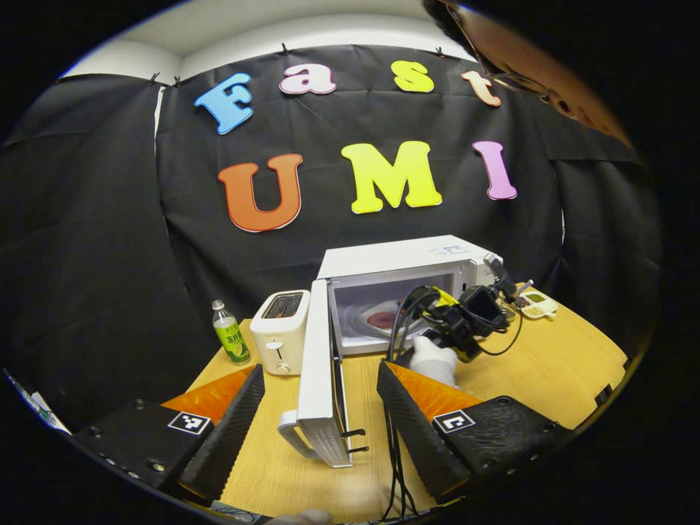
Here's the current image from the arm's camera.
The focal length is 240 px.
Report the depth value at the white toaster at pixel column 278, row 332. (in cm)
around 41.4 centimeters

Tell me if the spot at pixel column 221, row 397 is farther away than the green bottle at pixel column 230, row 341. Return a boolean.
false

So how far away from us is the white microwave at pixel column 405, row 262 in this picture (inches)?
around 18.4 inches

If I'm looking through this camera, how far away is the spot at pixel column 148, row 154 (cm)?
around 51.9 centimeters

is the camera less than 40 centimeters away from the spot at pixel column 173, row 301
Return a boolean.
false

